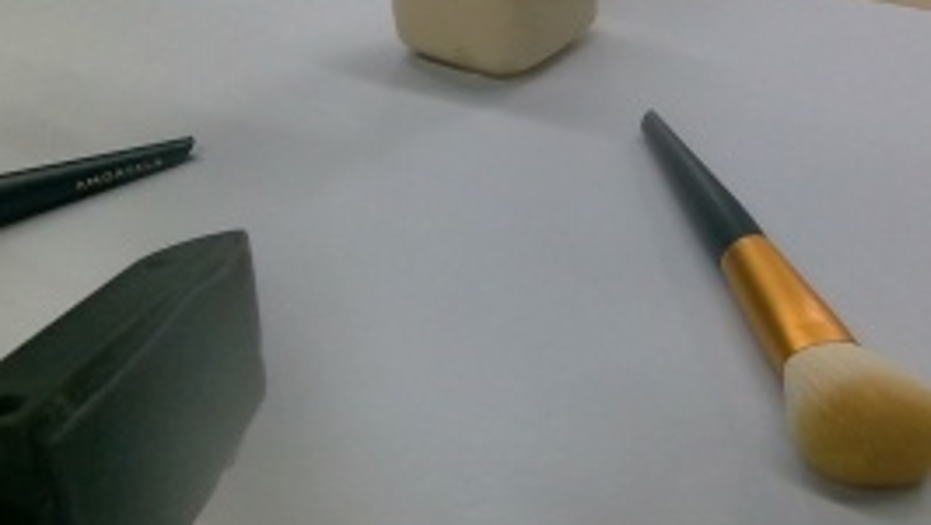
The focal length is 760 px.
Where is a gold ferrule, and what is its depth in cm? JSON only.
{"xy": [796, 323], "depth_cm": 19.6}
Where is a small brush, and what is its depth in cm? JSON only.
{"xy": [869, 418], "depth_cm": 16.7}
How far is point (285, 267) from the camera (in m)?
0.246
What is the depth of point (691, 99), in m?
0.329
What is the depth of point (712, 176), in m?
0.258
